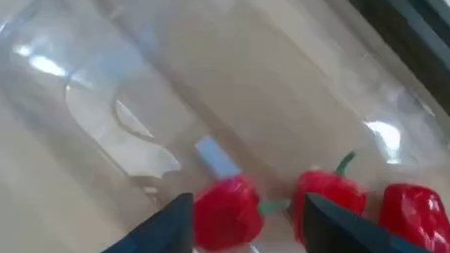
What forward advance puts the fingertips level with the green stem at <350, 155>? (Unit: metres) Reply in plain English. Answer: Depth-wise, along the approach, the green stem at <350, 155> lies in front of the fingers by 0.050 m.
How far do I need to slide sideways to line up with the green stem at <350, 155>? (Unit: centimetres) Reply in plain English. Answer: The left/right gap between the gripper fingers and the green stem at <350, 155> measures 5.2 cm right.
